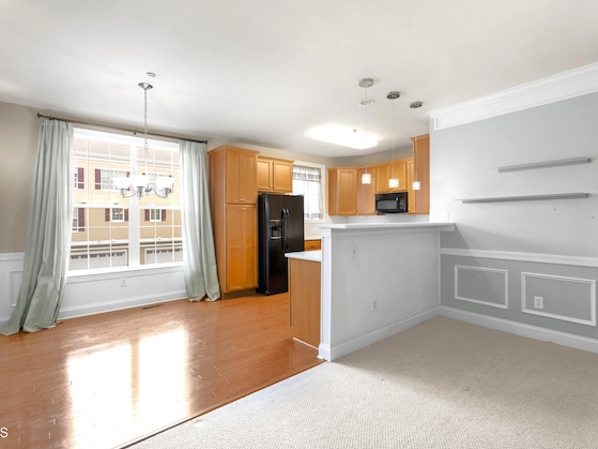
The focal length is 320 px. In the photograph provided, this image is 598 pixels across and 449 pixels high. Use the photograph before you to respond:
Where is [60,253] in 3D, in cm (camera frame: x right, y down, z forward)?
(-293, 36, 413)

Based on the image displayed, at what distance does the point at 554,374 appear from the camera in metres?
2.46

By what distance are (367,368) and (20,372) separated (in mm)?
2849

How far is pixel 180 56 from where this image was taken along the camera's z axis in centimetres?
279

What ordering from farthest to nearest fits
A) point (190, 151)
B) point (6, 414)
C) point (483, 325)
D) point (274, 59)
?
point (190, 151) → point (483, 325) → point (274, 59) → point (6, 414)

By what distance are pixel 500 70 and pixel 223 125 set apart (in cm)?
357

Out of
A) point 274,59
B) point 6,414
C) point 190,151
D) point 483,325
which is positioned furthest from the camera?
point 190,151

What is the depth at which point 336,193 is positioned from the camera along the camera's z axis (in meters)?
6.93

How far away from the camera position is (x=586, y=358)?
273 centimetres

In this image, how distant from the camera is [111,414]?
212 centimetres

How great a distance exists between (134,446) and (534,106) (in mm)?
4352

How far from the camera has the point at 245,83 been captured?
3321mm

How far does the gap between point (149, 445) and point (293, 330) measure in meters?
1.74

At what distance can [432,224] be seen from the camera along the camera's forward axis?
3.76 meters

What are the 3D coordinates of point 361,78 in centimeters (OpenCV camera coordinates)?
(62, -144, 316)

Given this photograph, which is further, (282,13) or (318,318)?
(318,318)

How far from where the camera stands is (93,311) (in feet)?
14.5

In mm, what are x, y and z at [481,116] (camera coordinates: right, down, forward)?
(2128, -1254, 3628)

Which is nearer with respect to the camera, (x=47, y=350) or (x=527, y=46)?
(x=527, y=46)

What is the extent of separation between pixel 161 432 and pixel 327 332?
1.43 metres

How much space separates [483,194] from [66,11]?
4.09 meters

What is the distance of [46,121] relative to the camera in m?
4.11

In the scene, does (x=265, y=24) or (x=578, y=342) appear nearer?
(x=265, y=24)
